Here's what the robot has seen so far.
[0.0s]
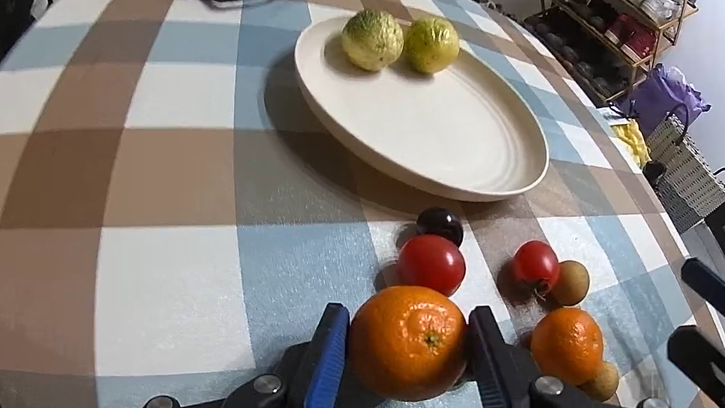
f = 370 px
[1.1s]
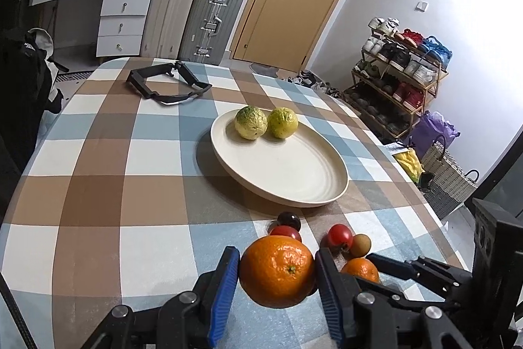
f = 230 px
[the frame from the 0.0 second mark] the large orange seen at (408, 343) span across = 3.6 centimetres
